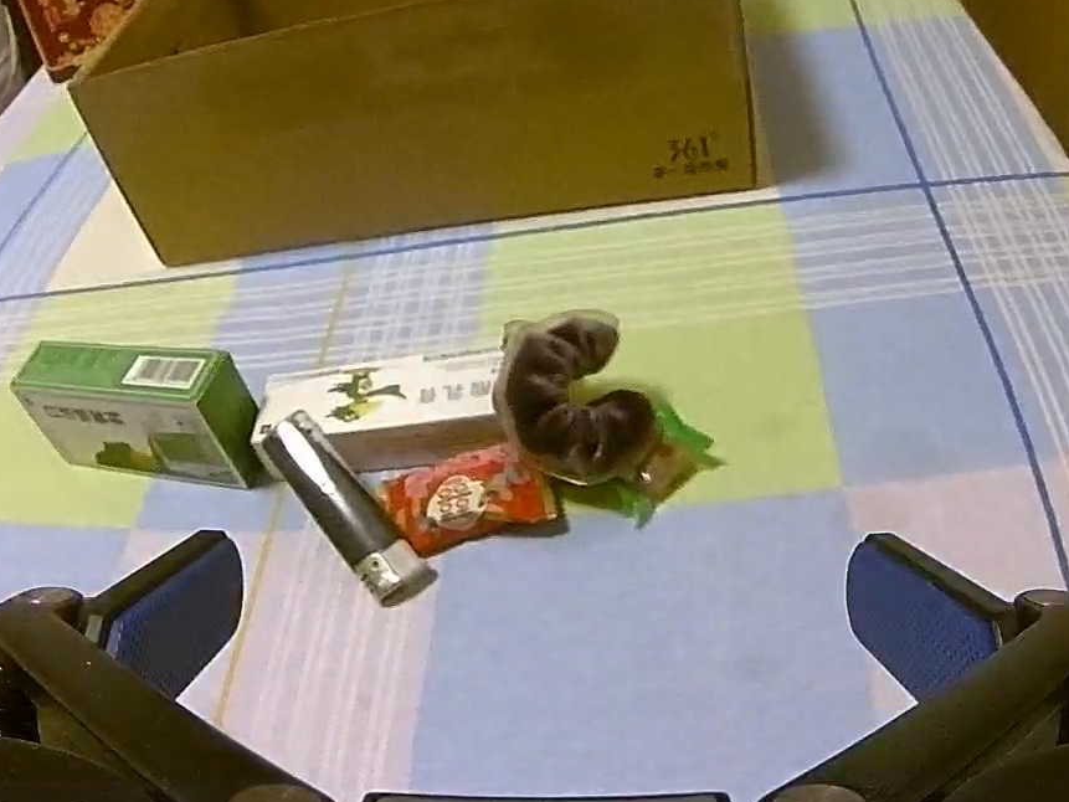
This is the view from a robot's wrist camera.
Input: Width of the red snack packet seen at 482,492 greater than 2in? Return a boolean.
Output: False
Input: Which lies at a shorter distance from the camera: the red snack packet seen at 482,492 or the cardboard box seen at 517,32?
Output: The red snack packet.
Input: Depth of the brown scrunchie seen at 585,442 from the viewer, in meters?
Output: 0.33m.
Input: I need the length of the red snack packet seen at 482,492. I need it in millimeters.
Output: 61mm.
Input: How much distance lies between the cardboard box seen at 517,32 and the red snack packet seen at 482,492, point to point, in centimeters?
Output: 20cm.
